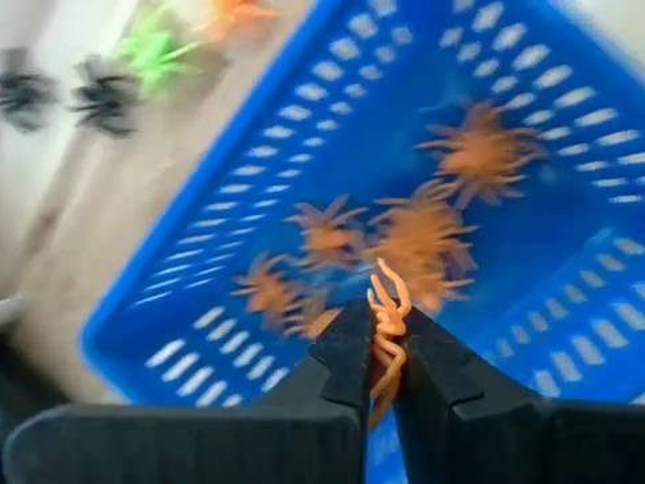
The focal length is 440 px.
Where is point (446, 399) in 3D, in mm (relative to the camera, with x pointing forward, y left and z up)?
(60, -17, -22)

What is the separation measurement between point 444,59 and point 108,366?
141 mm

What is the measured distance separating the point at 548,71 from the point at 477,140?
40 millimetres

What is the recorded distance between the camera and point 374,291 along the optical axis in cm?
15.9

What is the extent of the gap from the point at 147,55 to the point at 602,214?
0.171 meters

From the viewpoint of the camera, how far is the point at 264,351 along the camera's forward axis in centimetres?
17.2

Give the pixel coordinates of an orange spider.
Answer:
(387,299)

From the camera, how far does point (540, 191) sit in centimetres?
13.8

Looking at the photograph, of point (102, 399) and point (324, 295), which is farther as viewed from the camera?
point (102, 399)

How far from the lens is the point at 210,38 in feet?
0.530

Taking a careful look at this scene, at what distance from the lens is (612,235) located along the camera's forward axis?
0.131 metres

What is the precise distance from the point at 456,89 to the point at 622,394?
0.098 meters

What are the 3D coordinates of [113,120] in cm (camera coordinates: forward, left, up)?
(18.0, 8.5, 4.9)

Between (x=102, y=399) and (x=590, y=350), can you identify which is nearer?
(x=590, y=350)

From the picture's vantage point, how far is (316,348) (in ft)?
0.250

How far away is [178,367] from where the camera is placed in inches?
5.84

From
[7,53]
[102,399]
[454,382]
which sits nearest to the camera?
[454,382]

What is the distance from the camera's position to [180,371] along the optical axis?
0.148 meters
